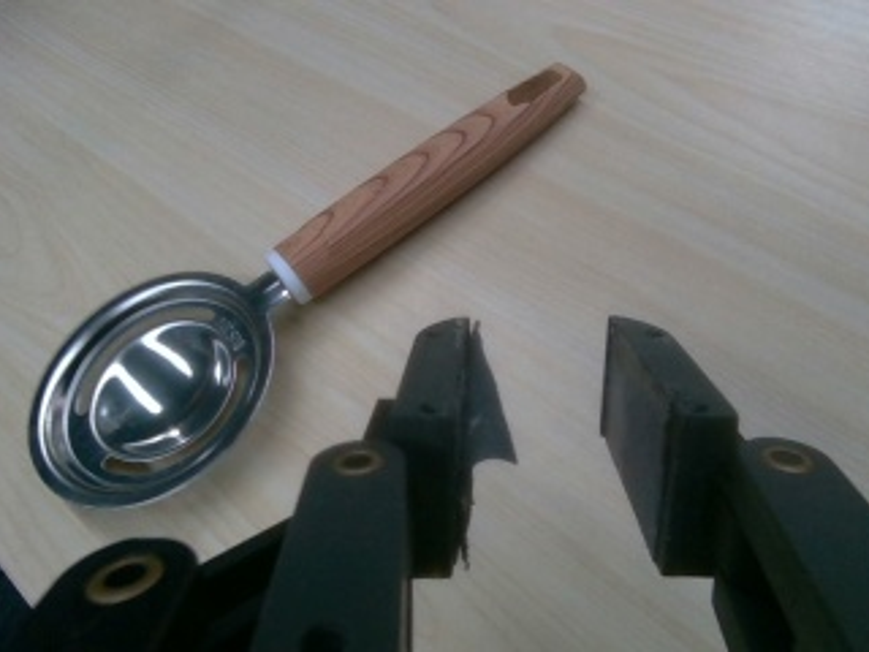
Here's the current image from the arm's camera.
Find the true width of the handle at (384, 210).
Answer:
Looks like 1.9 centimetres.
